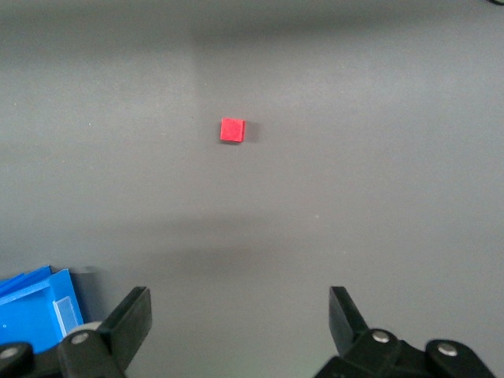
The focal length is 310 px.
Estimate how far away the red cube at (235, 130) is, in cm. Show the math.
Actual size ≈ 4.0 cm
Edge pixels: (221, 129), (244, 131)
Size in the image = √((244 - 221)² + (131 - 129)²) = 23 px
Distance = focal length · actual size / size in the image = 310 · 4.0 / 23 = 53.9 cm
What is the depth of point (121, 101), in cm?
54.8
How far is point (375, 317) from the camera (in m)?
0.596
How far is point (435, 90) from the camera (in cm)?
50.2
